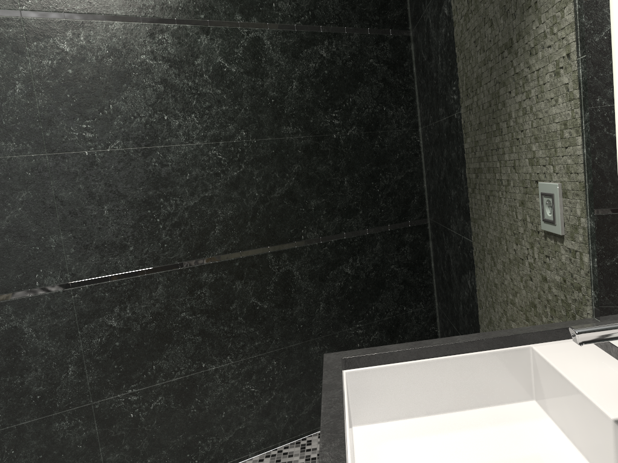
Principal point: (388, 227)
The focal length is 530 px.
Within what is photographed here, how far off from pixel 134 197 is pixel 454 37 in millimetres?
1571

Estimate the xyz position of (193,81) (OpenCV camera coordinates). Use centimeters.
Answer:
(-92, -69, 249)

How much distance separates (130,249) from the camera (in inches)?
93.7

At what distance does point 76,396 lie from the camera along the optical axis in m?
2.30

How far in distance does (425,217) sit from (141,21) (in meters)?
1.83

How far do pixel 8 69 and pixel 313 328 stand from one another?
1.80m

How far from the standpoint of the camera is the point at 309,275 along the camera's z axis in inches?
113

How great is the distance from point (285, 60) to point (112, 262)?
4.24 feet

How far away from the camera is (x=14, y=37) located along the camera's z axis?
2117mm

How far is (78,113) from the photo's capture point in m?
2.25

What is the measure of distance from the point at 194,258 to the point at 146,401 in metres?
0.70

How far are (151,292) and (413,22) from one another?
6.66 feet

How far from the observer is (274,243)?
2.75 m

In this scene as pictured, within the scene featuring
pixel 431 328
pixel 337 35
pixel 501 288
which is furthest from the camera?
pixel 431 328

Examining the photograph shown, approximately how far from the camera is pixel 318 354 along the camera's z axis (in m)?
2.91

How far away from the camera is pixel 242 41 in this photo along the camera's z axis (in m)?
2.60

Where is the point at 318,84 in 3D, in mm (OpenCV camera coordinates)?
(-374, -768, 2831)

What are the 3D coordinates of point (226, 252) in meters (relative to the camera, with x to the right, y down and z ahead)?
(-0.80, 0.13, 2.61)

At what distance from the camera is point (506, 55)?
1.57 meters

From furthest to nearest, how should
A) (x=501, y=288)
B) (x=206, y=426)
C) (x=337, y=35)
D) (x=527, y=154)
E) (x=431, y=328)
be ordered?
(x=431, y=328)
(x=337, y=35)
(x=206, y=426)
(x=501, y=288)
(x=527, y=154)

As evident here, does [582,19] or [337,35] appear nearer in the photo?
[582,19]

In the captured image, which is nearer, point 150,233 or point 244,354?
point 150,233

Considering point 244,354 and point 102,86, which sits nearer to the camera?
point 102,86
